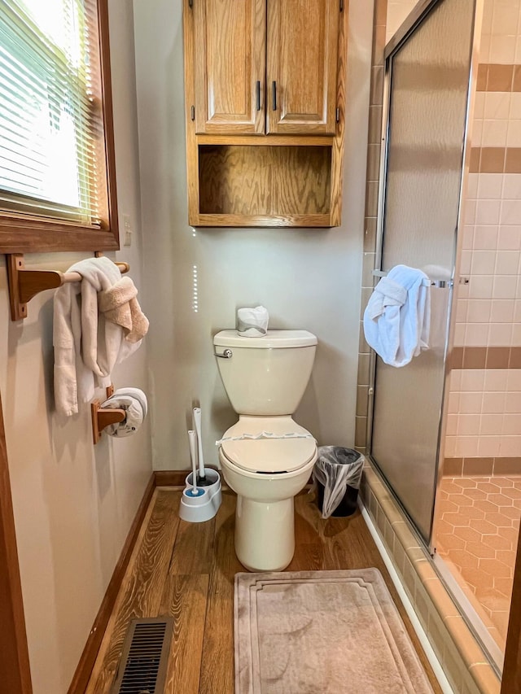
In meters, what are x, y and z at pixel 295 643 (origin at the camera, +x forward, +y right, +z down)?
(1.41, 0.11, 0.90)

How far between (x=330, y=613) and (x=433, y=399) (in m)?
0.78

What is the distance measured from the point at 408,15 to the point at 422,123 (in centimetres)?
59

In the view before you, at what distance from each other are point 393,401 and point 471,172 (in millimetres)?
1108

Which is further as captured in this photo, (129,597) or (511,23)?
(511,23)

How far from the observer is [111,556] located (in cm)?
155

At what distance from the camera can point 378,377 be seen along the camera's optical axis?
2.17 m

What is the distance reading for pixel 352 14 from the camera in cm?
198

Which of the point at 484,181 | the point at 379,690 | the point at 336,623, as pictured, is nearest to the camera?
the point at 379,690

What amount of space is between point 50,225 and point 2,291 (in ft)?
0.91

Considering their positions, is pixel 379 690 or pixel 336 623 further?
pixel 336 623

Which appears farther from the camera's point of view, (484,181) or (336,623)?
(484,181)

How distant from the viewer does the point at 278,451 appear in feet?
5.73

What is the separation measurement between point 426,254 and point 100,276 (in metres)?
1.09

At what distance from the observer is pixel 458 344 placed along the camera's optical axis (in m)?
2.24

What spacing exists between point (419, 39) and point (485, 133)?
1.98 ft

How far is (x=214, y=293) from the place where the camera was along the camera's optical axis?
2.15 metres

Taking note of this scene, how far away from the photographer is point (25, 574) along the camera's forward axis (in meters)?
0.94

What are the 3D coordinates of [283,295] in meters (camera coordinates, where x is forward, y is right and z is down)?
(2.17, 0.11, -0.24)

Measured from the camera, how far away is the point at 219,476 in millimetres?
2213

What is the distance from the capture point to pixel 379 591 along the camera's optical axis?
161 centimetres

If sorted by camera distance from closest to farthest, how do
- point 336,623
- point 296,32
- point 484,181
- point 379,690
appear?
point 379,690 < point 336,623 < point 296,32 < point 484,181

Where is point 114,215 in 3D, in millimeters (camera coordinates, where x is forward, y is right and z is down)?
(1615, -506, -457)
